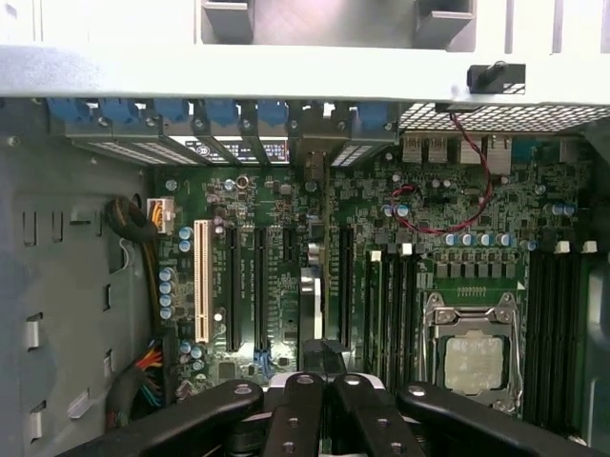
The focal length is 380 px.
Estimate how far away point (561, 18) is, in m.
0.292
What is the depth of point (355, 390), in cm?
10.2
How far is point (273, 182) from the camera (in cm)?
27.1
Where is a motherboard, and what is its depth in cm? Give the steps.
Location: (422, 304)
Endpoints: (159, 289), (579, 275)
Apparent size = √((579 - 159)² + (289 - 275)²) = 420 px
True size ≈ 30.9 cm
Depth = focal length × true size / apparent size = 380 × 30.9 / 420 = 28.0 cm
